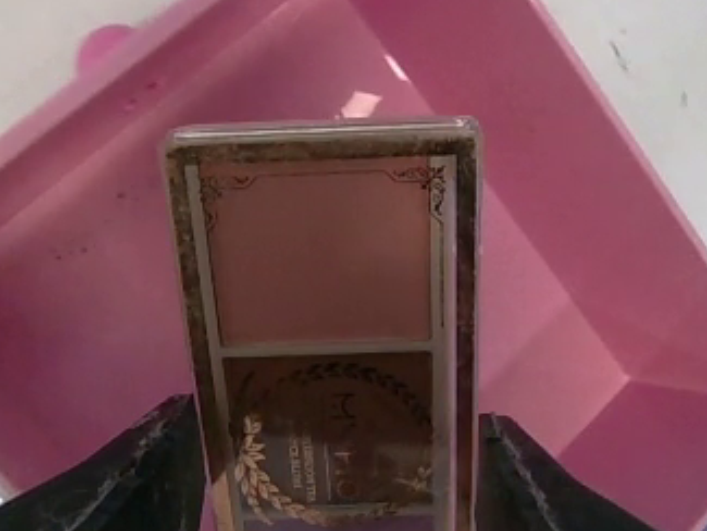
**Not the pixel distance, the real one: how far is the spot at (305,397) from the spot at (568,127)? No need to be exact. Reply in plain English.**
The vector from the spot at (305,397) to the spot at (568,127) has a length of 0.11 m.

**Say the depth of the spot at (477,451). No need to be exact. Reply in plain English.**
From the lens, the spot at (477,451) is about 0.13 m away.

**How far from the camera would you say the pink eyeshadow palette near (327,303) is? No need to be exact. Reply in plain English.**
The pink eyeshadow palette near (327,303) is at a depth of 0.13 m.

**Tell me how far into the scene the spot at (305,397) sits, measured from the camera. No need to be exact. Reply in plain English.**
The distance from the camera to the spot at (305,397) comes out to 0.13 m.

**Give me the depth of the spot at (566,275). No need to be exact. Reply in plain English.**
Relative to the camera, the spot at (566,275) sits at a depth of 0.26 m.

